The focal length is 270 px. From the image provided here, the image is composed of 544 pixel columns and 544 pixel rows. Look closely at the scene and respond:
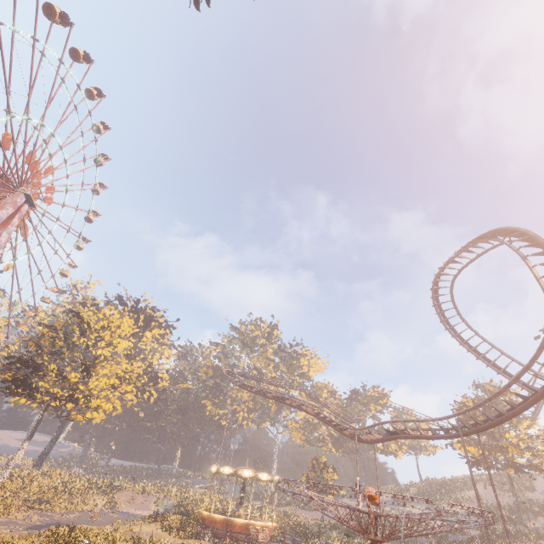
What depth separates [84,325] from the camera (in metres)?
32.2

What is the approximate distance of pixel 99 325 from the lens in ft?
106

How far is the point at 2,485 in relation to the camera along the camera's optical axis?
24.6 meters

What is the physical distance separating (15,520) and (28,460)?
2144 inches

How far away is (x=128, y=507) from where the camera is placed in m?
35.1

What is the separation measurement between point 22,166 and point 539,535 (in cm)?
7222

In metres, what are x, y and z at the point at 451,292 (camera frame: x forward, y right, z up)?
(28.19, 18.63, -2.16)

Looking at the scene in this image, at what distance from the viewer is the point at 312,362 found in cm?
6962

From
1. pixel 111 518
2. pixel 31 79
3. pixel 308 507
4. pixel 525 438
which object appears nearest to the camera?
pixel 111 518

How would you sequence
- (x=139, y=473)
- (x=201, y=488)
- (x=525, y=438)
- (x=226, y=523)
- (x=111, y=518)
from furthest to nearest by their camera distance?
(x=139, y=473), (x=201, y=488), (x=525, y=438), (x=111, y=518), (x=226, y=523)

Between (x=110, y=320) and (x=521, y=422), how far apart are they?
181ft

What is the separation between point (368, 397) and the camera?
184ft

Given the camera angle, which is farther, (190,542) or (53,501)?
(53,501)

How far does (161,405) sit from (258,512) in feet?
134

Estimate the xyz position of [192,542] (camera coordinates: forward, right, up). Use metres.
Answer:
(18.67, -5.46, -18.58)

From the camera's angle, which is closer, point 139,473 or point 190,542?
point 190,542

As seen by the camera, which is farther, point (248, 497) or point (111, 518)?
point (248, 497)

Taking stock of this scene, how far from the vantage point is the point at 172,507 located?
3644 cm

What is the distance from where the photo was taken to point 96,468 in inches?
2386

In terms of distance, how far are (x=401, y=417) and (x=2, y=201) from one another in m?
83.1

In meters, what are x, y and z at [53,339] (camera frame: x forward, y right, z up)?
(31.25, -25.05, -7.76)

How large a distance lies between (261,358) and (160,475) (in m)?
37.7

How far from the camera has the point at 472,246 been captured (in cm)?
2320
